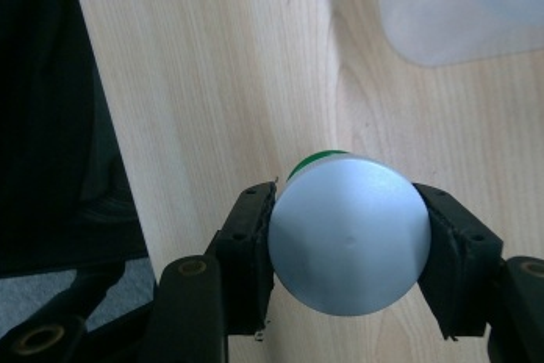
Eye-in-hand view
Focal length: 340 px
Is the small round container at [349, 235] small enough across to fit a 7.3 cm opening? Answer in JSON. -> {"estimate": true}
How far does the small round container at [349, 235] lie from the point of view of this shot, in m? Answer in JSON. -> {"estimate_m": 0.082}
